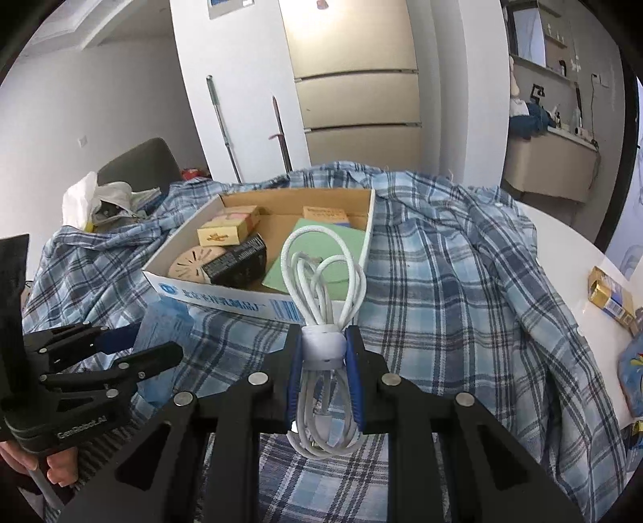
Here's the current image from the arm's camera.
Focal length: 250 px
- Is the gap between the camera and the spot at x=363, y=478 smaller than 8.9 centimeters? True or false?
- False
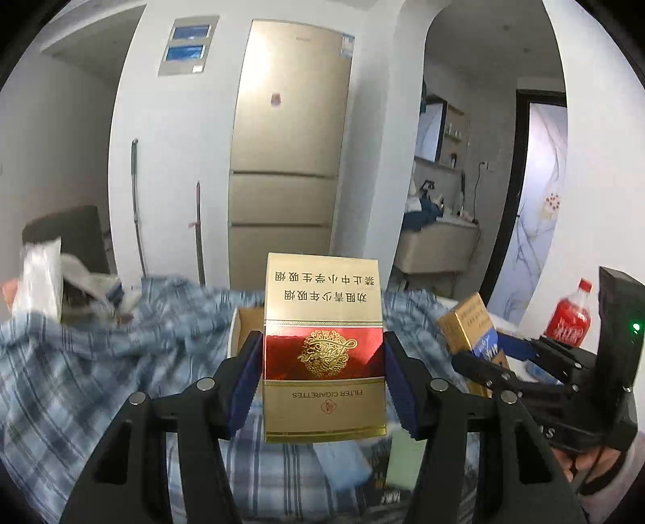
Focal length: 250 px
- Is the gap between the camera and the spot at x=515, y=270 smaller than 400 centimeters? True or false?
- True
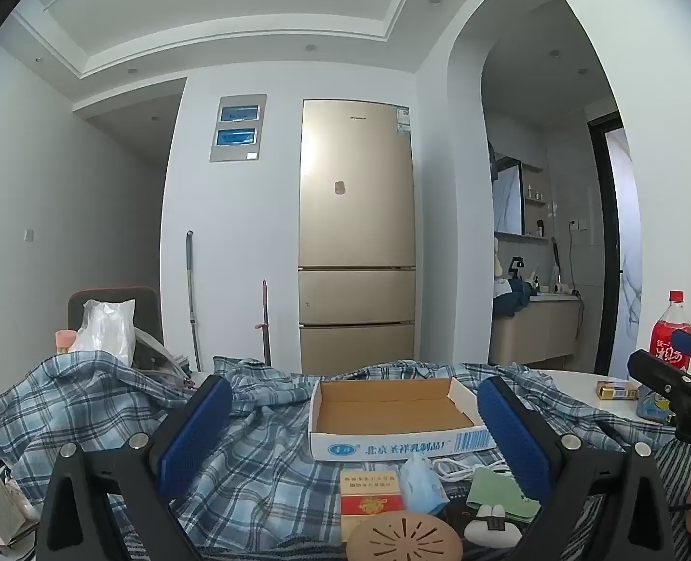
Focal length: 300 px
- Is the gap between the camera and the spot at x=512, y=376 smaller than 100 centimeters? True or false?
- True
